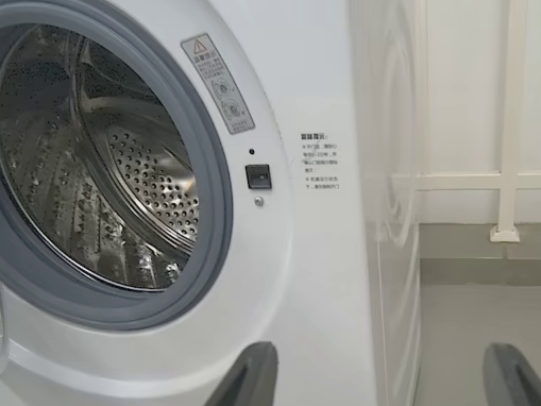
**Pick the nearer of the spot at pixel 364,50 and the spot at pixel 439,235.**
That would be the spot at pixel 364,50.

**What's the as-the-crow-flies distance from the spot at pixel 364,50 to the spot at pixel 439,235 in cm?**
Around 95.7 cm, point to point.

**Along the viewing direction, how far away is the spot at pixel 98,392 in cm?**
I'd estimate 62.7 cm.

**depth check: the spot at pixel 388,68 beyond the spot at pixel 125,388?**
no

